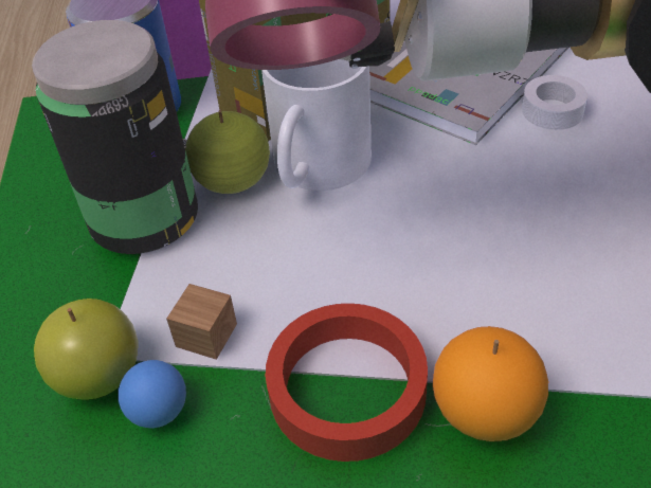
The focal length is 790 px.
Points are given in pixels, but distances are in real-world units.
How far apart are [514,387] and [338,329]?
128mm

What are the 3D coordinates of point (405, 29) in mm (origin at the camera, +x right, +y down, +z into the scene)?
(46, -121, 443)

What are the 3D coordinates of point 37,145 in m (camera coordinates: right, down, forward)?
(-0.249, -0.085, 0.679)

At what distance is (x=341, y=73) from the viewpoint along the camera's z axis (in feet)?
2.04

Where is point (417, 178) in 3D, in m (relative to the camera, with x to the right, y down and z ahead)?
(0.072, -0.052, 0.620)

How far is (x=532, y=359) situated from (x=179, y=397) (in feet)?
0.67

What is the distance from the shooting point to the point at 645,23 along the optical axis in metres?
0.40

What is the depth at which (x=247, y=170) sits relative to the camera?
586 mm

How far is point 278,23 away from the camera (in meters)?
0.60

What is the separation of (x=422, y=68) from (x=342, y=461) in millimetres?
226

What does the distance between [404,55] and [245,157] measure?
0.21 meters

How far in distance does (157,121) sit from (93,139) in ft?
0.14

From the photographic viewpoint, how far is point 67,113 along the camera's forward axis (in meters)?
0.48

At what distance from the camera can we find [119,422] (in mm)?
487

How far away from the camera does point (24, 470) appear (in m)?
0.47

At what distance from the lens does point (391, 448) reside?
0.46m

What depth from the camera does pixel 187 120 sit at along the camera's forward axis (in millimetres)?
691
